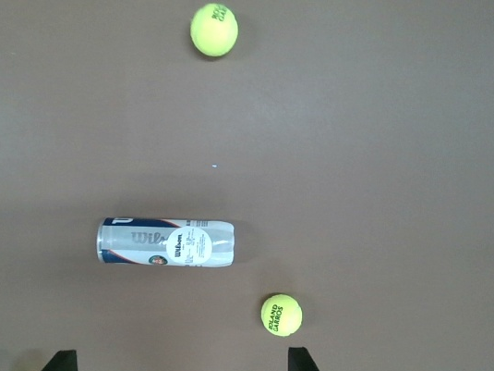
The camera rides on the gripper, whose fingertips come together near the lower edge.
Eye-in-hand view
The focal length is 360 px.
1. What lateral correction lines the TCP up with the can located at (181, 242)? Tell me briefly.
For the can located at (181, 242): 1.0 inches to the left.
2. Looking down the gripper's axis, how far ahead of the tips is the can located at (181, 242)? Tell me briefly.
About 15.1 inches.
